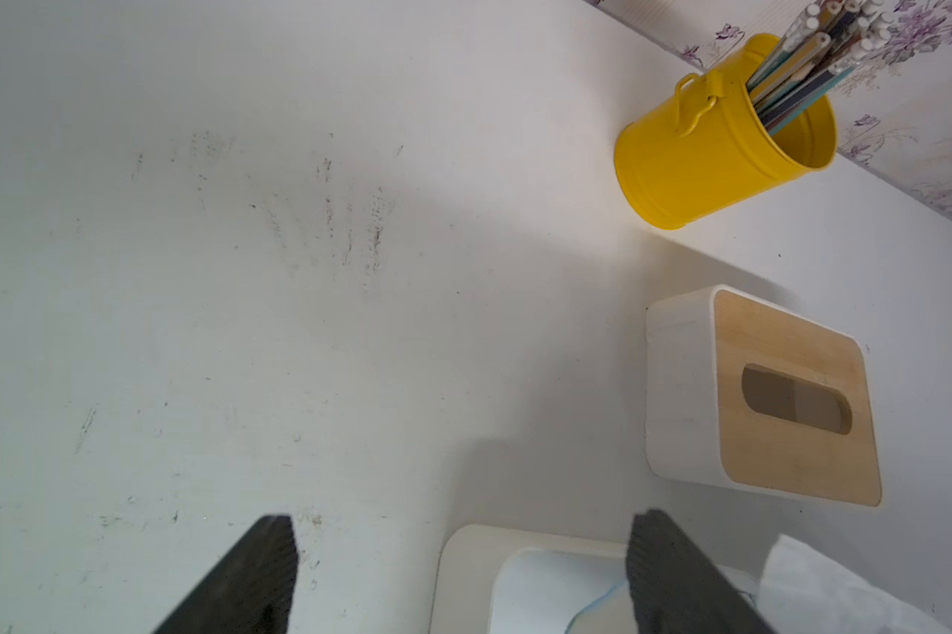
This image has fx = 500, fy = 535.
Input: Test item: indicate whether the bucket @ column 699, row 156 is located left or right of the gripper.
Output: right
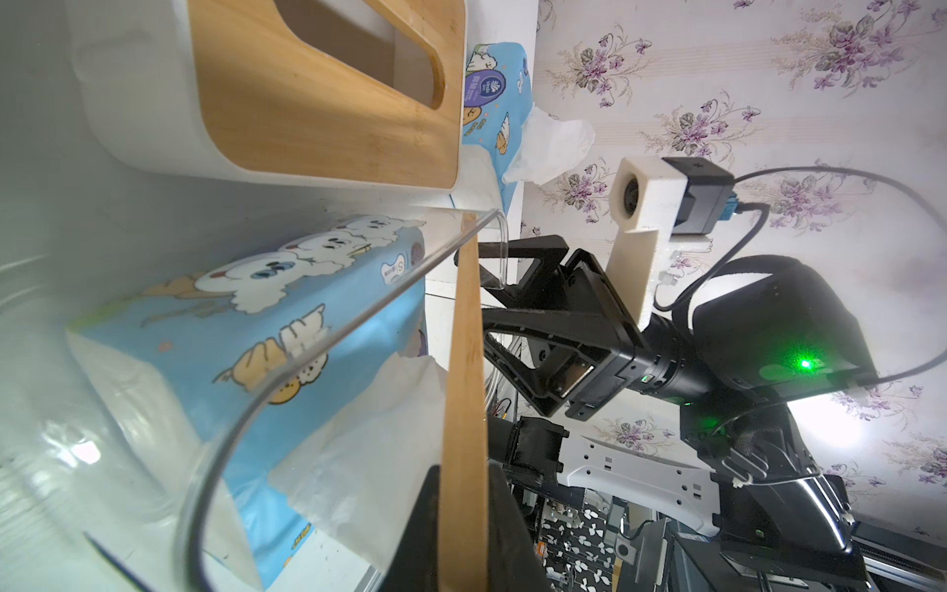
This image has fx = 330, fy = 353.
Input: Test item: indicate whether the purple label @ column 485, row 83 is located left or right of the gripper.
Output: right
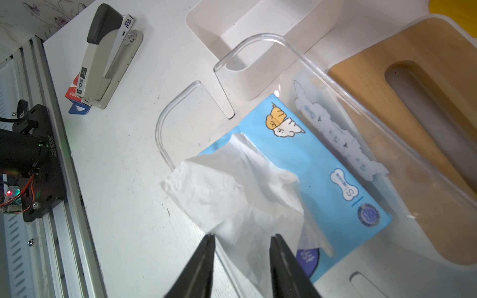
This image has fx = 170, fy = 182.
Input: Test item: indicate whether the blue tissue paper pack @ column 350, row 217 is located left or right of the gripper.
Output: right
